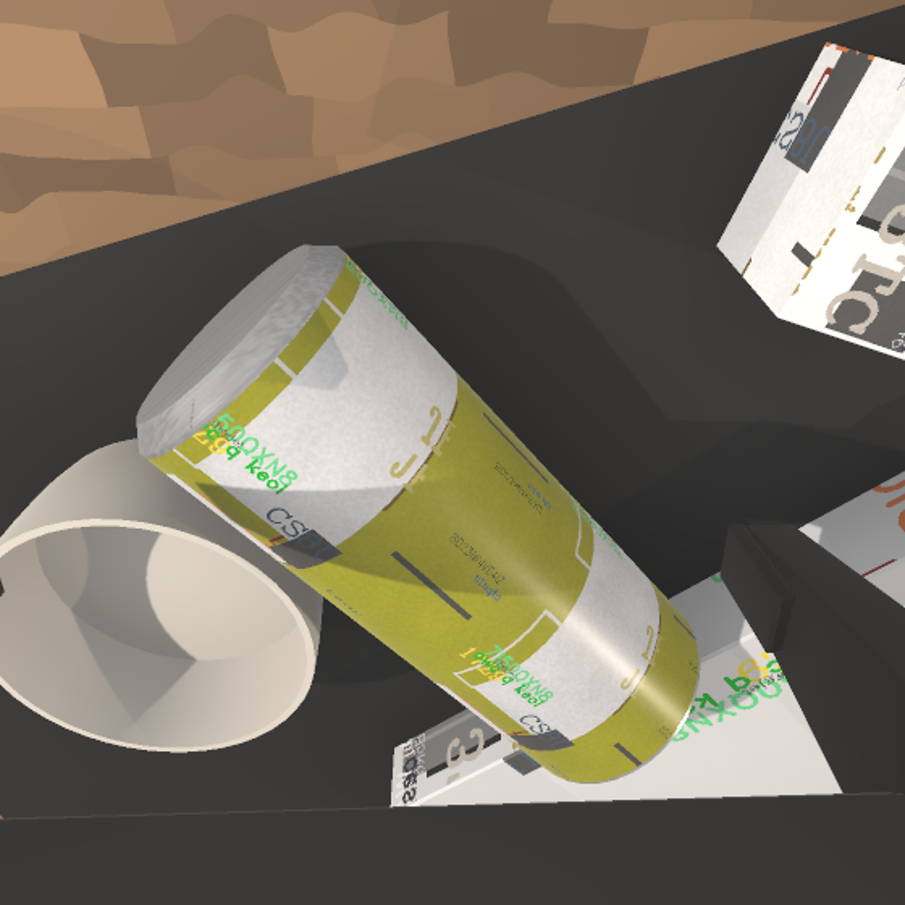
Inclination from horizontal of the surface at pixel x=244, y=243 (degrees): 0
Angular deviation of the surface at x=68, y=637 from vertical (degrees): 6
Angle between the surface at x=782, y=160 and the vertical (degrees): 0
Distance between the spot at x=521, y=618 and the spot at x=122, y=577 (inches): 4
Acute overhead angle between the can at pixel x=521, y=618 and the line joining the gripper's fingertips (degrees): 50
